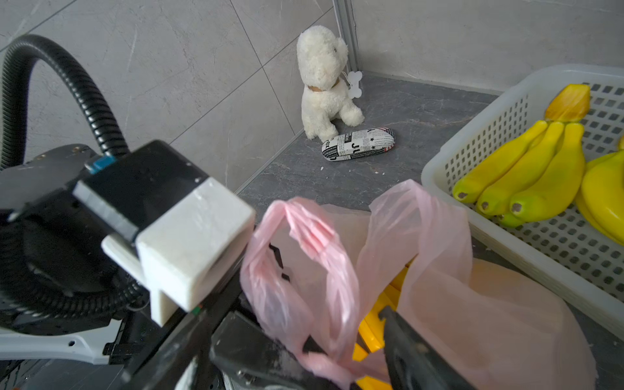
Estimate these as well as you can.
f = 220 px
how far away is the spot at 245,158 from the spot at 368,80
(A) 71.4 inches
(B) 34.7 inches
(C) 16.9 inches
C
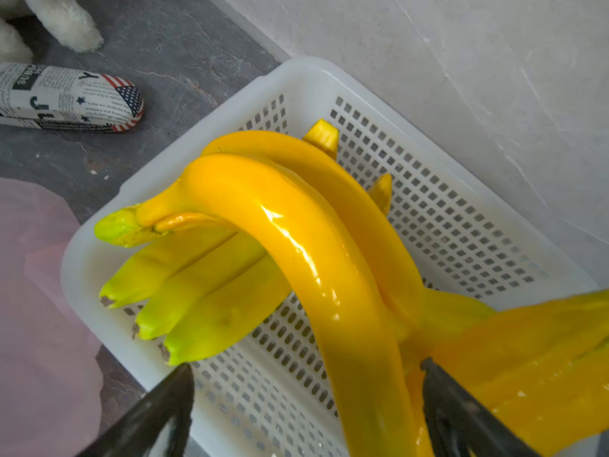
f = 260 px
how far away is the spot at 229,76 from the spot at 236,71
0.5 inches
